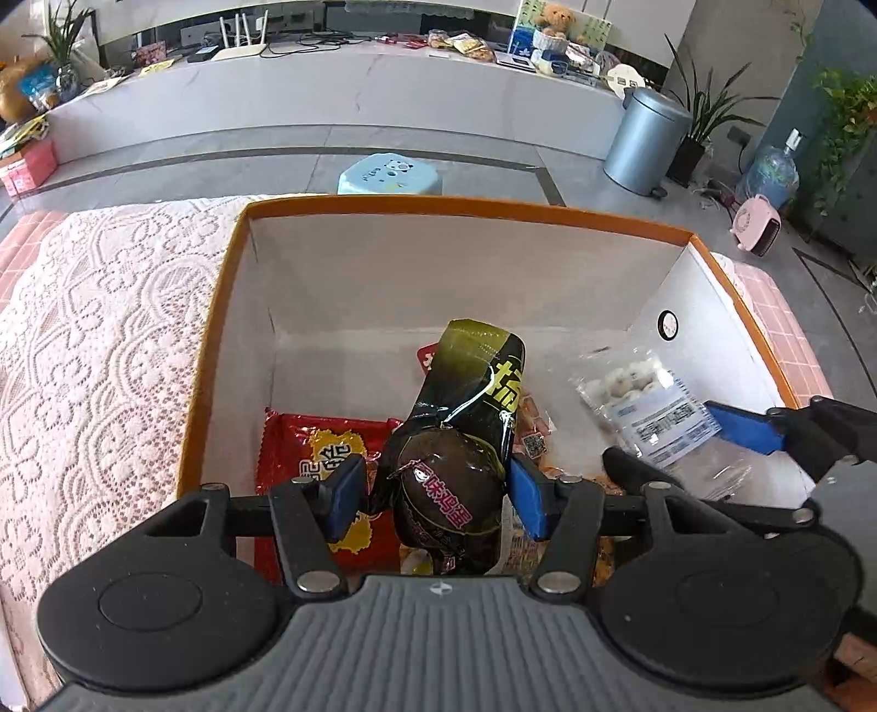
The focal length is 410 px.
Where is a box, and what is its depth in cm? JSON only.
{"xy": [333, 290], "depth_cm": 24.1}
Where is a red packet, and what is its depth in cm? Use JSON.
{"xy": [312, 446], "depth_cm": 19.4}
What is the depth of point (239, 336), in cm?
17.5
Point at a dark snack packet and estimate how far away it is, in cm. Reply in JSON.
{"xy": [439, 478], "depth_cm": 12.7}
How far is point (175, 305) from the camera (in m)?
0.27
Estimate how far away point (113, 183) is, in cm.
100.0
